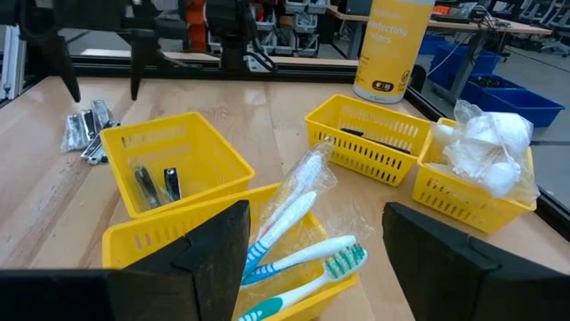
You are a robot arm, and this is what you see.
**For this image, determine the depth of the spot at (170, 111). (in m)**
Around 0.49 meters.

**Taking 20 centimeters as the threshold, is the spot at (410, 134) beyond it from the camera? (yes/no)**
Yes.

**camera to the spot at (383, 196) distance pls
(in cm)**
Around 36 centimeters.

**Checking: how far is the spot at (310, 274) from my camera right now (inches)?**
Around 8 inches.

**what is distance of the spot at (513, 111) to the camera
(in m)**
Around 2.33 meters.

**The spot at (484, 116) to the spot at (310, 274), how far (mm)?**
Around 247 millimeters.

